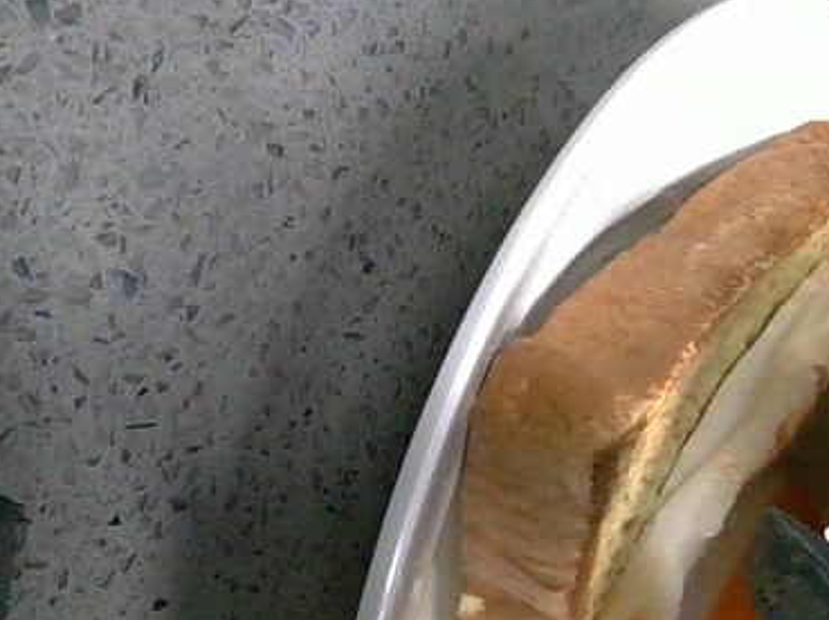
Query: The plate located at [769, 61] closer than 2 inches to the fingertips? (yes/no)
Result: no
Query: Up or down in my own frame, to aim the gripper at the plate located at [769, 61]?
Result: up
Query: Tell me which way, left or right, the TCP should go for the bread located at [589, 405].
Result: right
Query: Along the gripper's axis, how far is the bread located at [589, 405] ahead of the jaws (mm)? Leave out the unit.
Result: 12
